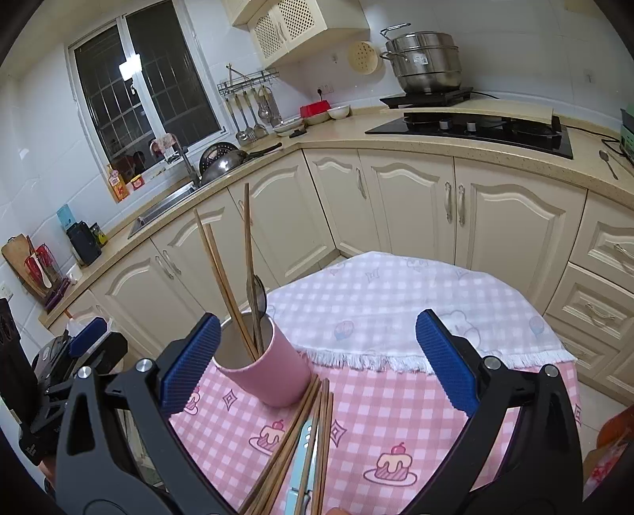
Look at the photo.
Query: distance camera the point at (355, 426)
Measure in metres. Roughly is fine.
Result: 0.22 m
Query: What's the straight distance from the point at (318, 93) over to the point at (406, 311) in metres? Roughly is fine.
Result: 1.81 m
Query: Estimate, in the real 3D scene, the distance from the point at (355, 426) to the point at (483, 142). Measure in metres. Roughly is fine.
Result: 0.71 m
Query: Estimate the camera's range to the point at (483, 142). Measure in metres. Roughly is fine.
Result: 0.53 m
